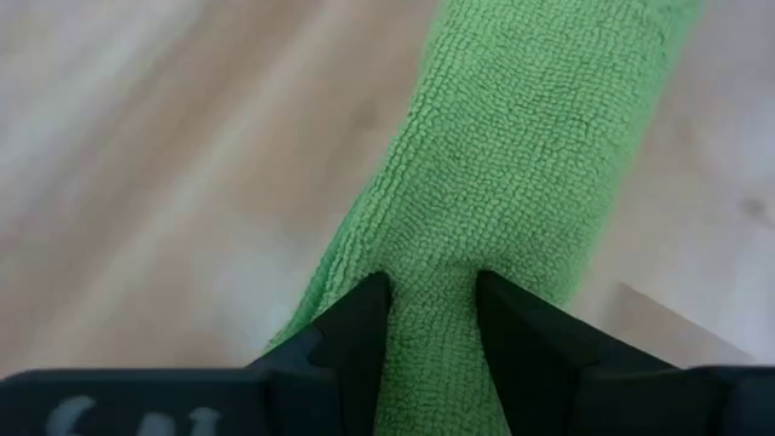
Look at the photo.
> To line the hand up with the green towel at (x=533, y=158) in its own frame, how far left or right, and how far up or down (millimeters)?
right: 31; up: 34
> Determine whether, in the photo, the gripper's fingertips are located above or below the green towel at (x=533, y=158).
Below
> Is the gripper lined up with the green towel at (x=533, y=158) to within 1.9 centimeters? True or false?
False
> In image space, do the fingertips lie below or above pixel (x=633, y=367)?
Above
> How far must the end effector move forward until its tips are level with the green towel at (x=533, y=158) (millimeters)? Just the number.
16
